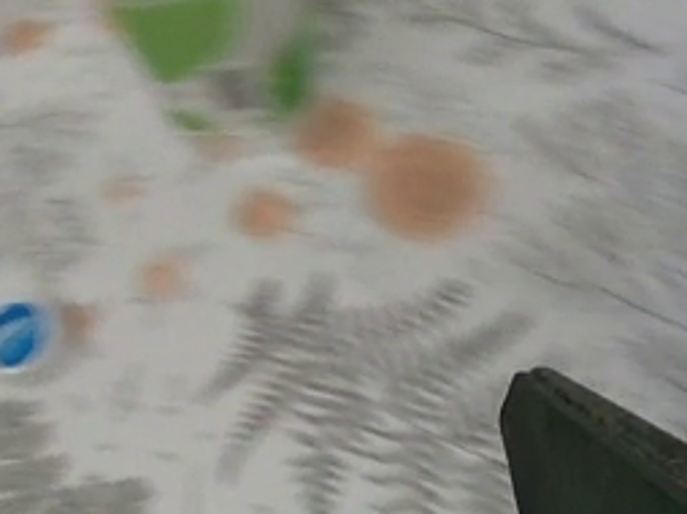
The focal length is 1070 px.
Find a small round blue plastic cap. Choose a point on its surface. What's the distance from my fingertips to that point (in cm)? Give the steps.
Where the fingertips would meet: pixel (198, 387), depth ≈ 14.9 cm
Small round blue plastic cap: pixel (14, 331), depth ≈ 36.8 cm
Forward = object depth − fingertip depth = 36.8 − 14.9 = 21.9 cm
Right of the fingertips ≈ -6.6 cm
Down from the fingertips ≈ 0.9 cm
Distance = √(forward² + right² + down²) = √(21.9² + (-6.6)² + 0.9²) = 22.9 cm
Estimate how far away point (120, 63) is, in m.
0.424
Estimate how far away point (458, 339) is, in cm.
33.9
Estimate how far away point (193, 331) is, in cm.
36.6
